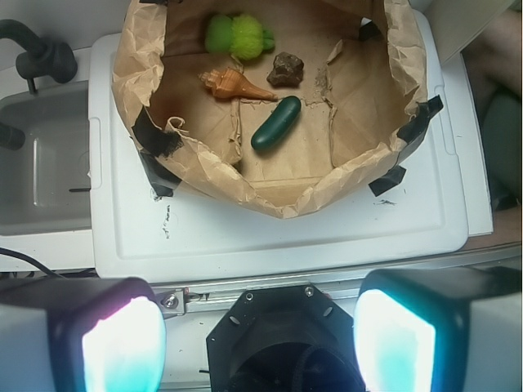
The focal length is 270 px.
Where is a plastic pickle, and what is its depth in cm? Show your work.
Location: (275, 123)
Endpoints: (256, 151), (299, 99)
Size in pixels = sqrt((299 - 256)^2 + (151 - 99)^2) = 67 px
Physical size ≈ 7.3 cm
Depth = focal length * physical size / size in pixels = 270 * 7.3 / 67 = 29.4 cm
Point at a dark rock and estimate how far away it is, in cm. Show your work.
Location: (284, 69)
Endpoints: (281, 86), (294, 54)
Size in pixels = sqrt((294 - 281)^2 + (86 - 54)^2) = 35 px
Physical size ≈ 3.5 cm
Depth = focal length * physical size / size in pixels = 270 * 3.5 / 35 = 27.0 cm
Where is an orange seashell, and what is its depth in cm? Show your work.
Location: (233, 83)
Endpoints: (238, 98), (239, 72)
Size in pixels = sqrt((239 - 238)^2 + (98 - 72)^2) = 26 px
Physical size ≈ 2.6 cm
Depth = focal length * physical size / size in pixels = 270 * 2.6 / 26 = 27.0 cm
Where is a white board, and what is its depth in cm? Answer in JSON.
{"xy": [286, 237], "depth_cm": 28.5}
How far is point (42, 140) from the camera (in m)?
0.31
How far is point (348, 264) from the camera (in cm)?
28.1
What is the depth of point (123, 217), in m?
0.29
